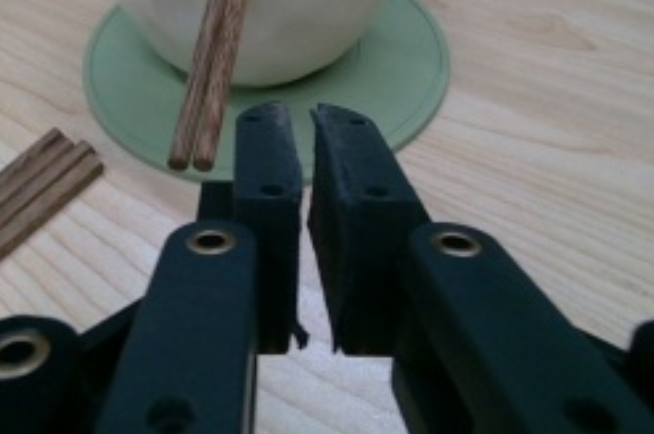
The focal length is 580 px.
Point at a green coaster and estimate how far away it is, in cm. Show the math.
Position in the image: (387, 78)
Opposite edges: (92, 103), (448, 75)
Size in the image = √((448 - 92)² + (103 - 75)²) = 357 px
True size ≈ 14.8 cm
Depth = focal length × true size / size in the image = 580 × 14.8 / 357 = 24.0 cm
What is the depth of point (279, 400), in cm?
15.6
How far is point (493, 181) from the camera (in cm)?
20.5
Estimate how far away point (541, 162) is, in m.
0.210
